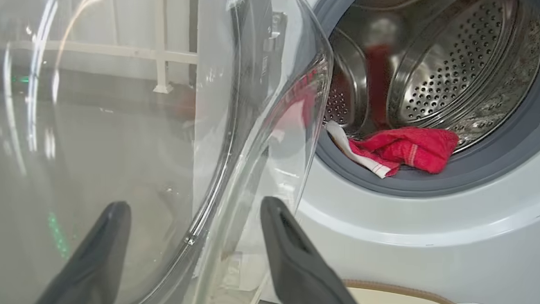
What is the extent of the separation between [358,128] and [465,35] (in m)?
0.249

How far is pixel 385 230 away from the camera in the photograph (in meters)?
0.539

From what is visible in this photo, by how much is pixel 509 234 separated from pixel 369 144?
209mm

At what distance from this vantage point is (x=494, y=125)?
0.489 m

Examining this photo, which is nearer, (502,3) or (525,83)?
(525,83)

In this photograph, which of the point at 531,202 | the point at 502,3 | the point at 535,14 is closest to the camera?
the point at 535,14

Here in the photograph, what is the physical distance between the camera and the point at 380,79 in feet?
2.423

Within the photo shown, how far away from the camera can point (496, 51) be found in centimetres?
68.6

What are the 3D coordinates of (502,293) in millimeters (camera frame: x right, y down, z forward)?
(336, 208, 560)

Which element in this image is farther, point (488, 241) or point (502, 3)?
point (502, 3)

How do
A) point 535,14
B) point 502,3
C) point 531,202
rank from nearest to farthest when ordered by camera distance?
point 535,14
point 531,202
point 502,3

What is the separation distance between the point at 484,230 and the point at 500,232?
17mm

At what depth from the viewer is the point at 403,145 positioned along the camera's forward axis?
20.63 inches

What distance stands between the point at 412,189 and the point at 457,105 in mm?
321

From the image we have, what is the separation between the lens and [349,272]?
22.36 inches

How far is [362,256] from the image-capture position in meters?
0.550

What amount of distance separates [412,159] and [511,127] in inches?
4.55

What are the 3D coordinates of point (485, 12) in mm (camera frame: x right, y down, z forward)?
(372, -243, 659)

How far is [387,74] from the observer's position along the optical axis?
0.732 metres

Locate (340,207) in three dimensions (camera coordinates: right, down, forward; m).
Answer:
(0.098, 0.081, 0.526)

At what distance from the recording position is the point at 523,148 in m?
0.460

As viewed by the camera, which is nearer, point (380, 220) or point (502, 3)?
point (380, 220)

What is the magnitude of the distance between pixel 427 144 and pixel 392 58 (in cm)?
26.2
